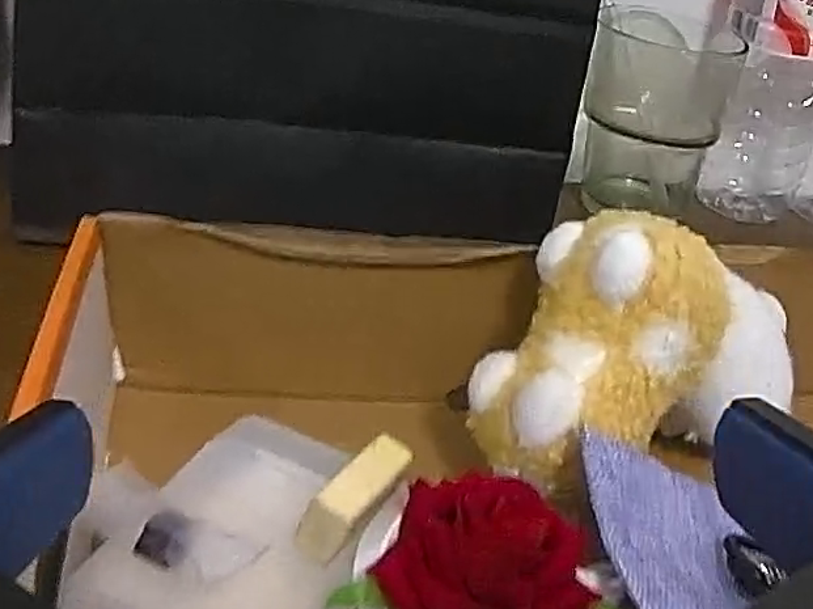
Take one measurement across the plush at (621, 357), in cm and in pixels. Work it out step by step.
Physical size ~ 7.7 cm
Endpoints: (571, 222), (652, 438)
Size in pixels = sqrt((652 - 571)**2 + (438 - 222)**2) = 231 px
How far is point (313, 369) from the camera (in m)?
0.357
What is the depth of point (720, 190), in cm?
56.2
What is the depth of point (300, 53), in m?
0.423
